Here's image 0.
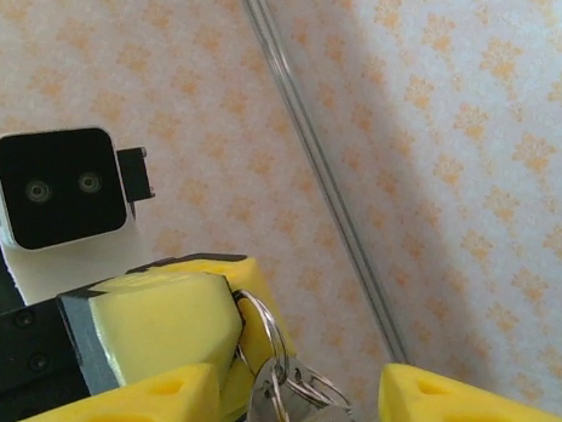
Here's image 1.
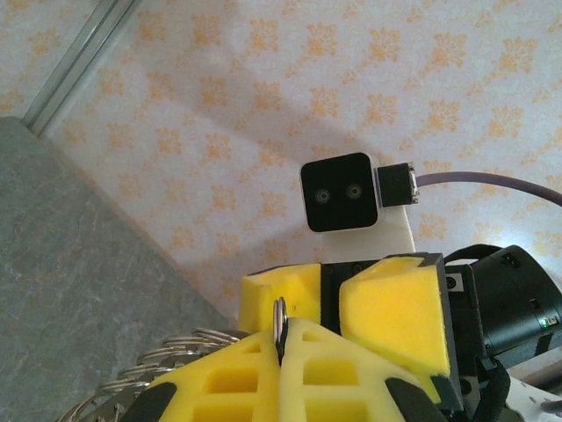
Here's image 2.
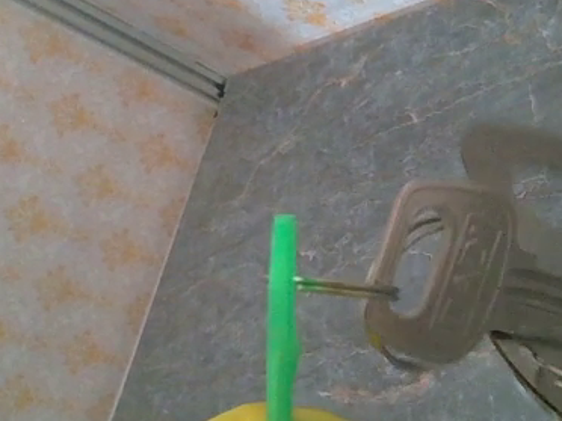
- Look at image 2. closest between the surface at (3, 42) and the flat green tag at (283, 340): the flat green tag at (283, 340)
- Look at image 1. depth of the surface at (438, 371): 10.0 centimeters
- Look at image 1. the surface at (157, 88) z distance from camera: 59.8 centimeters
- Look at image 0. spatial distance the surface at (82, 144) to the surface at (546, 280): 62.9 centimeters
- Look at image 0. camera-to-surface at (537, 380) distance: 71.0 centimeters
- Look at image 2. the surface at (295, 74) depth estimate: 62.7 centimeters
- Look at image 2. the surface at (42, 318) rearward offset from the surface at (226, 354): 20.8 centimeters
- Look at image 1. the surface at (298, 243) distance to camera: 65.3 centimeters
